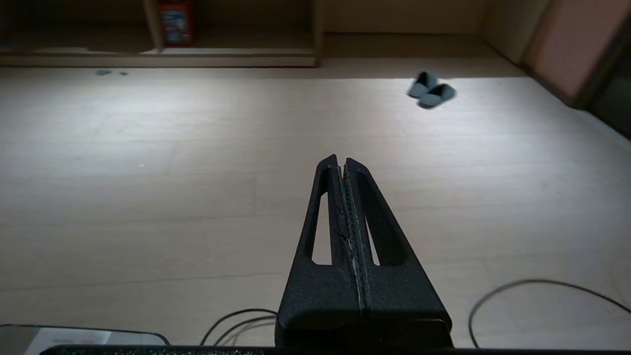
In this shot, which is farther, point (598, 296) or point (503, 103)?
point (503, 103)

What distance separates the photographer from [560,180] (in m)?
1.16

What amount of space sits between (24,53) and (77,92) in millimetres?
412

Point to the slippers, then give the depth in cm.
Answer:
(433,93), 158.4 cm

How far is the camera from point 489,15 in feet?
6.90

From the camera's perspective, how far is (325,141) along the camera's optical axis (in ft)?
4.13

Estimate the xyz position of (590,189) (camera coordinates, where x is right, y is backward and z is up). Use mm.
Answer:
(979, -1133, -43)

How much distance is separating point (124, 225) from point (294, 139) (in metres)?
0.65

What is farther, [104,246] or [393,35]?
[393,35]

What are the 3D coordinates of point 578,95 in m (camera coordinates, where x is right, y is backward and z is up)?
(1.266, -1.538, 0.399)

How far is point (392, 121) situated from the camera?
55.07 inches

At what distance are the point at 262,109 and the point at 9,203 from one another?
908 millimetres

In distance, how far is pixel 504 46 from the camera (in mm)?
1992

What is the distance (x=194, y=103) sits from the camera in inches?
55.72

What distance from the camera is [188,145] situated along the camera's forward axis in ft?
3.91

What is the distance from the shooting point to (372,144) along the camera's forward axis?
49.86 inches

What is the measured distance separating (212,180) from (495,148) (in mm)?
1108

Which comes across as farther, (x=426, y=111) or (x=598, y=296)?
(x=426, y=111)
